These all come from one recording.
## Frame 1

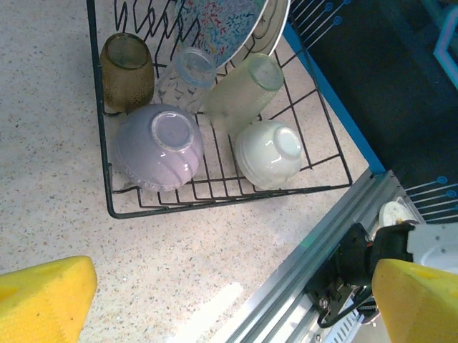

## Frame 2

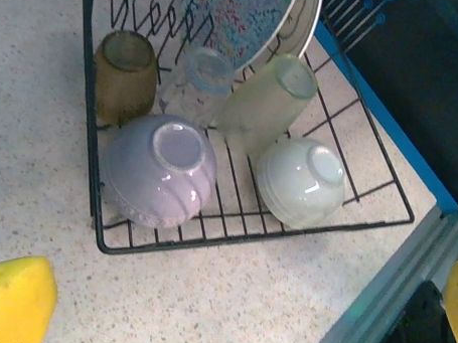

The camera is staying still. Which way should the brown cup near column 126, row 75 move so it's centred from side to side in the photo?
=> right
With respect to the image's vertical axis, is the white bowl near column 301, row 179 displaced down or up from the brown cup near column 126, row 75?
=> down
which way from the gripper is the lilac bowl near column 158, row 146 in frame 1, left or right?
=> left
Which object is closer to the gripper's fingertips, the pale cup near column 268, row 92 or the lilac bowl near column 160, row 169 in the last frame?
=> lilac bowl
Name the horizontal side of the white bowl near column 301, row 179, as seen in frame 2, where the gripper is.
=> left
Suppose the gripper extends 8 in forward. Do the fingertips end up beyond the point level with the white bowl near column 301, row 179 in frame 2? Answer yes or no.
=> No.
